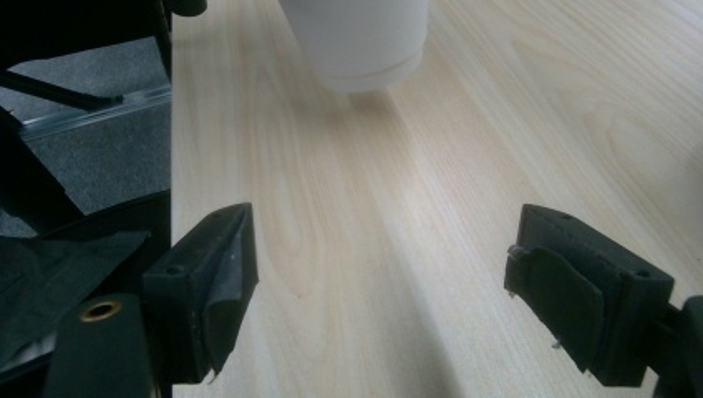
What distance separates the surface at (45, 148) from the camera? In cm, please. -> About 111.1 cm.
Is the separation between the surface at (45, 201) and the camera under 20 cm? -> Nope
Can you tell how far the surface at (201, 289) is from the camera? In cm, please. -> Around 6.7 cm.
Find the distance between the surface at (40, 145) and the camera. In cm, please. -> Around 111.9 cm.
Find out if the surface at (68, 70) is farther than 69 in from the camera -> Nope
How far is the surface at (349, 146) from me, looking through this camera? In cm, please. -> About 21.4 cm from the camera.
